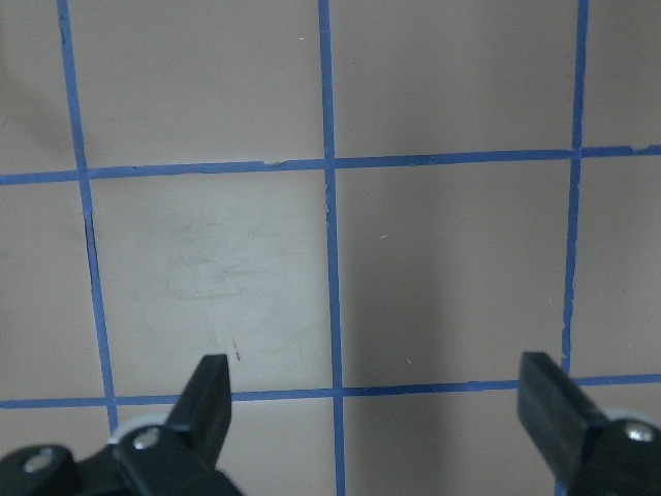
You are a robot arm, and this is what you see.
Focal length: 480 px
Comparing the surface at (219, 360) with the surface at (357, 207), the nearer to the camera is the surface at (219, 360).
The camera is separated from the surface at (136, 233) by 18.9 in.
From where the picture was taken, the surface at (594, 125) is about 18.2 in away.
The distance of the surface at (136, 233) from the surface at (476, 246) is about 13.3 in.
